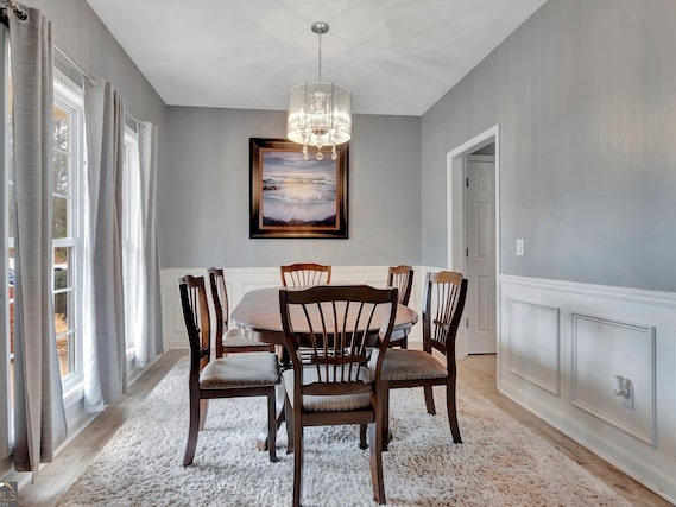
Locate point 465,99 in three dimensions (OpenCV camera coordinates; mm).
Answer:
(1164, -1422, 3656)

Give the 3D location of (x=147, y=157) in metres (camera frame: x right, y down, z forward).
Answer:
(-1.71, -0.87, 3.45)

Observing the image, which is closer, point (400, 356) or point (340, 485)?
point (340, 485)

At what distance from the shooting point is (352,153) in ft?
15.1

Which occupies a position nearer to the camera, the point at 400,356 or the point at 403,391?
the point at 400,356

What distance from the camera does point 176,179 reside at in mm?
4275

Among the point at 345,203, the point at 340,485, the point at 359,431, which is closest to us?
the point at 340,485

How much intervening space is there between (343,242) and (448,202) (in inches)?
49.6

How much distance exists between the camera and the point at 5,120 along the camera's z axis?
5.59 feet

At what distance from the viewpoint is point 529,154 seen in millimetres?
2783

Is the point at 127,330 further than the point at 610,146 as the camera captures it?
Yes

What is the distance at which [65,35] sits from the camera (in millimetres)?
2195

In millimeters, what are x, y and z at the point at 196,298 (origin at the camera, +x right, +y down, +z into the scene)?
(-832, 265, 2266)

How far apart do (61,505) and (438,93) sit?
4.27 metres

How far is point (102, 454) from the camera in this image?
6.79 feet

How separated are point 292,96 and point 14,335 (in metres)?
2.15

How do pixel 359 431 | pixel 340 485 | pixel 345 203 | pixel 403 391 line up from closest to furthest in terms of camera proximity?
pixel 340 485
pixel 359 431
pixel 403 391
pixel 345 203

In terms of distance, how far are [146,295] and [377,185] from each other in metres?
2.77

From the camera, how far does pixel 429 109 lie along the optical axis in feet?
14.7

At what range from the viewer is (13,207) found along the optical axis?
1.77 metres

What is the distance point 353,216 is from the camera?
182 inches

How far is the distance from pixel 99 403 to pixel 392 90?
143 inches

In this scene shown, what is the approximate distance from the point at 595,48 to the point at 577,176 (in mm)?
692
